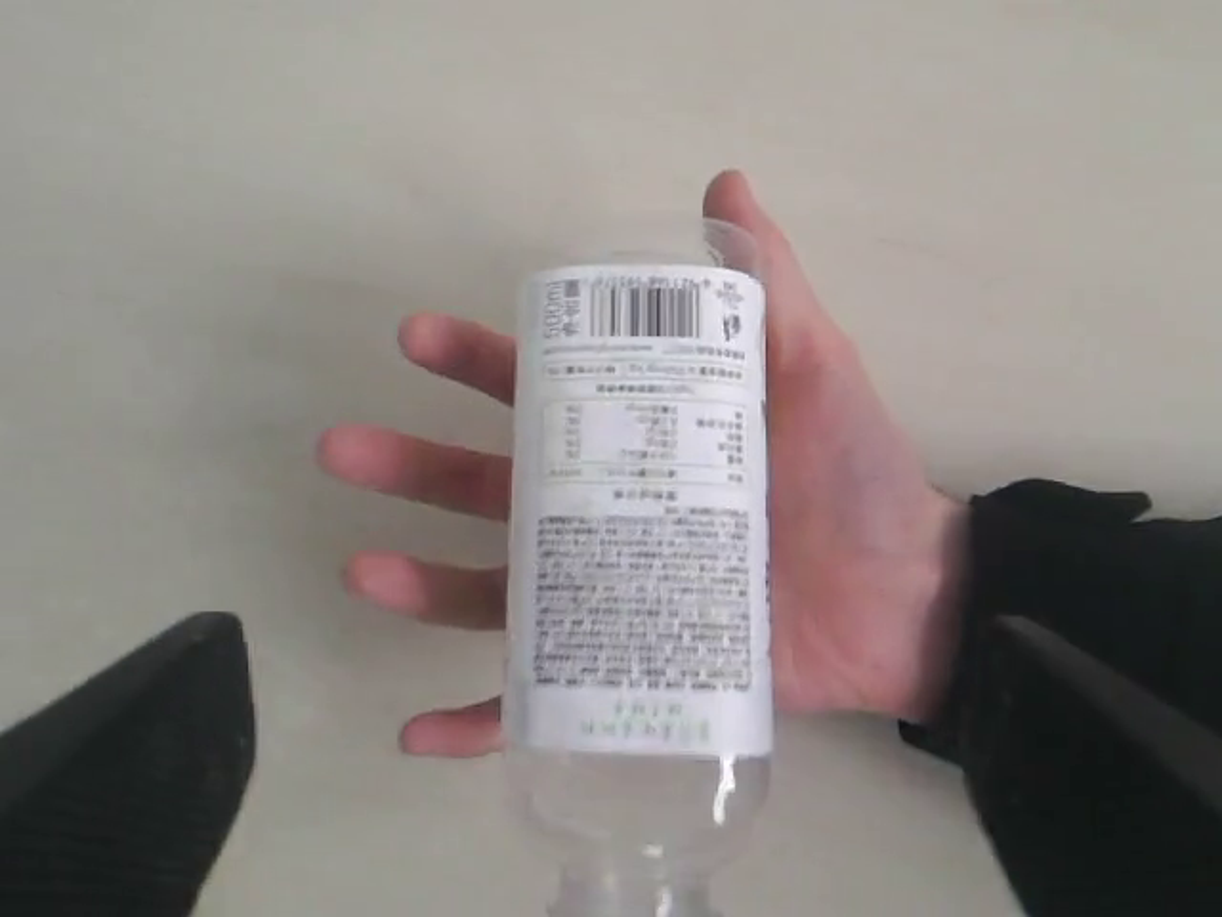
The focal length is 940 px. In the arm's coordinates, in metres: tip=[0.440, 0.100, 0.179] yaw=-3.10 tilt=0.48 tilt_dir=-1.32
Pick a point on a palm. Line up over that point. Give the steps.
Palm: pixel (850, 556)
Where the gripper would land: (623, 636)
Gap right in the picture ≈ 0.049 m
Gap up in the picture ≈ 0.012 m
Picture right, in the arm's axes = (cos(yaw), sin(yaw)) = (cos(-3.10), sin(-3.10)) = (-0.999, -0.042)
Picture up, in the arm's axes = (-sin(yaw), cos(yaw)) = (0.042, -0.999)
Move = gap right · picture right + gap up · picture up = 0.049 · (-0.999, -0.042) + 0.012 · (0.042, -0.999) = (-0.048, -0.014) m
Goal = tip + move = (0.440, 0.100) + (-0.048, -0.014) = (0.392, 0.086) m
Length of the move = √((-0.048)² + (-0.014)²) = 0.050 m
Already lined up (within 0.02 m)? 0.050 ≥ 0.02, so no
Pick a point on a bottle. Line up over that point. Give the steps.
Bottle: pixel (646, 537)
Where the gripper would land: (623, 636)
Gap right in the picture ≈ 0.003 m
Gap up in the picture ≈ 0.017 m
Picture right, in the arm's axes = (cos(yaw), sin(yaw)) = (cos(-3.10), sin(-3.10)) = (-0.999, -0.042)
Picture up, in the arm's axes = (-sin(yaw), cos(yaw)) = (0.042, -0.999)
Move = gap right · picture right + gap up · picture up = 0.003 · (-0.999, -0.042) + 0.017 · (0.042, -0.999) = (-0.002, -0.017) m
Goal = tip + move = (0.440, 0.100) + (-0.002, -0.017) = (0.438, 0.083) m
Length of the move = √((-0.002)² + (-0.017)²) = 0.017 m
Already lined up (within 0.02 m)? 0.017 < 0.02, so yes
